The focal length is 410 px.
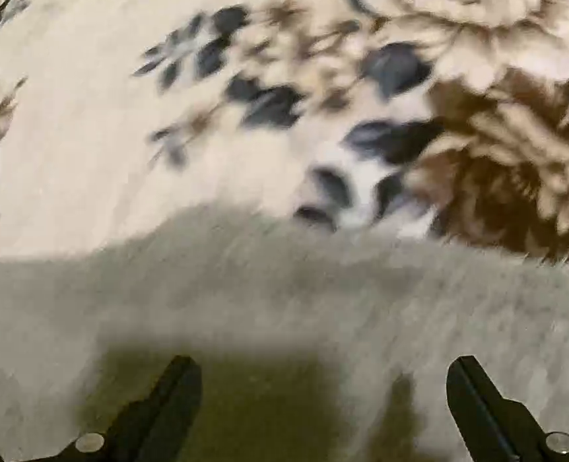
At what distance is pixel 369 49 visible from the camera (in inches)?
9.53

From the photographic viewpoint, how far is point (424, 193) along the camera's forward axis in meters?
0.208

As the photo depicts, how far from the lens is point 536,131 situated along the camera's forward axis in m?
0.204

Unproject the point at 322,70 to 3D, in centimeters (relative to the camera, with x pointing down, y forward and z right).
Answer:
(-10.3, 24.3, 2.3)

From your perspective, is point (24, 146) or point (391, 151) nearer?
point (391, 151)

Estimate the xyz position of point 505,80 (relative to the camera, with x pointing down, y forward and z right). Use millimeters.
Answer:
(-99, 218, 139)

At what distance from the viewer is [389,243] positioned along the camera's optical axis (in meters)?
0.204

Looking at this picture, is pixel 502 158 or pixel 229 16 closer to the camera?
pixel 502 158

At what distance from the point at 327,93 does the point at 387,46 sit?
0.180ft

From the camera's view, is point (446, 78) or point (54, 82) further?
point (54, 82)

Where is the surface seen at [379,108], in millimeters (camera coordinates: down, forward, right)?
(-73, 228, 55)

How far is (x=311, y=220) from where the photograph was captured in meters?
0.215

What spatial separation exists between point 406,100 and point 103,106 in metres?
0.216

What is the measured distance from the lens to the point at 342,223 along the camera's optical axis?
0.212 m

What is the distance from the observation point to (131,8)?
0.315 m

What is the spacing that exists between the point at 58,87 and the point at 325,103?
23.8cm

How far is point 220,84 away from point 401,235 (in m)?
0.153

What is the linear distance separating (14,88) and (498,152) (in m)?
0.424

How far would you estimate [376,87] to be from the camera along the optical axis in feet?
0.762

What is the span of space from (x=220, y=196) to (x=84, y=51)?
0.221 meters

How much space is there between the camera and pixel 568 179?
0.634 ft
